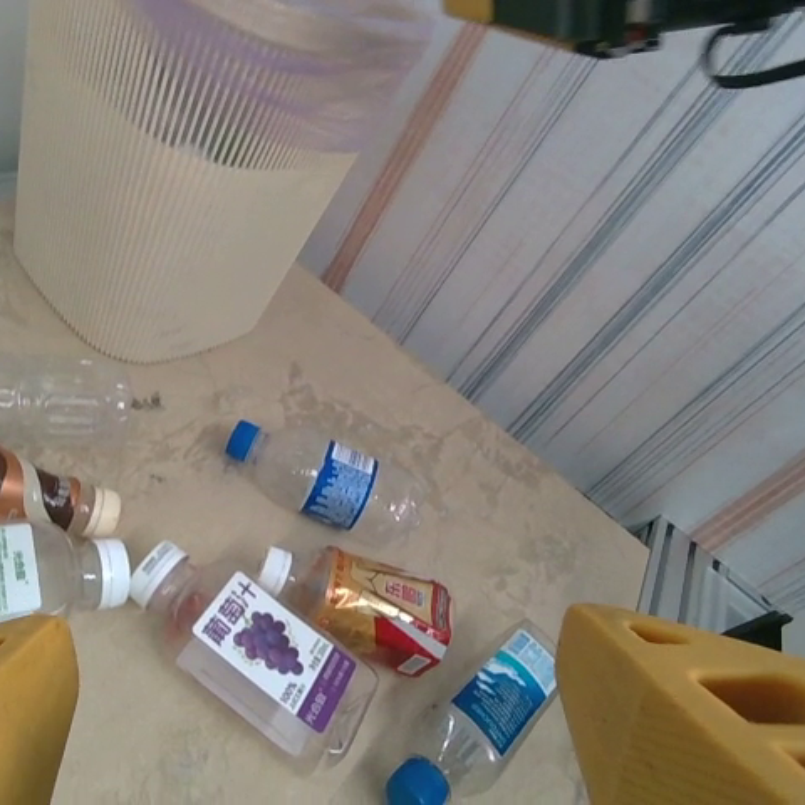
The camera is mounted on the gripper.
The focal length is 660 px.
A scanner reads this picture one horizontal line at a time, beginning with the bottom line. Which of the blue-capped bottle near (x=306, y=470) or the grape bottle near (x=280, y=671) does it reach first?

The grape bottle.

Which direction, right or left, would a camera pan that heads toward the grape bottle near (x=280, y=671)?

Left.

